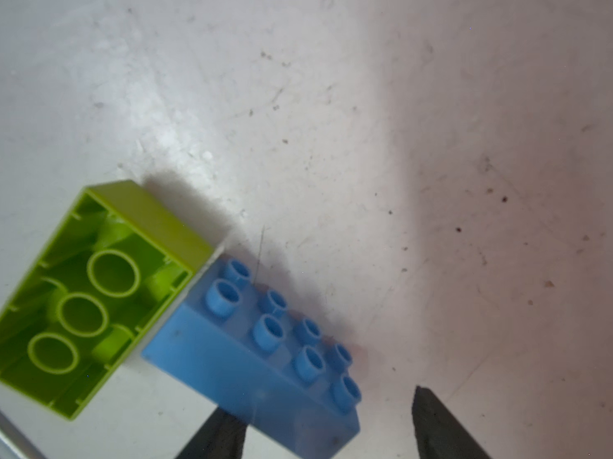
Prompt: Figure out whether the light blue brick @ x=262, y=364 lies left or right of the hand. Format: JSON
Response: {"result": "left"}

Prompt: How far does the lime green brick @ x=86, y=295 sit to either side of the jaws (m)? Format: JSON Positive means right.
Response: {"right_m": -0.064}

